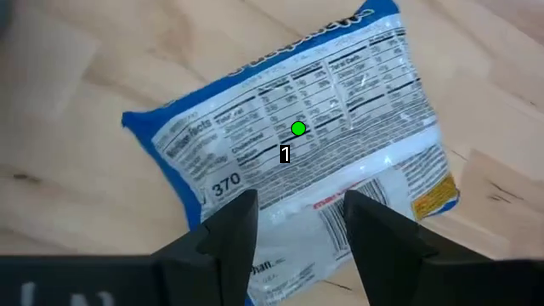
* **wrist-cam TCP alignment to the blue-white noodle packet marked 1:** 0.2 cm left, 2.4 cm up
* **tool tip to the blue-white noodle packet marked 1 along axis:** 2.2 cm
